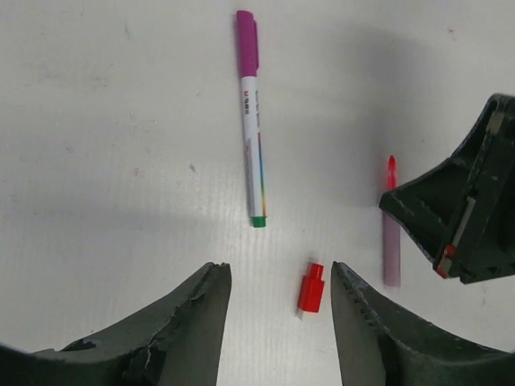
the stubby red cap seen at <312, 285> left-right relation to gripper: Right
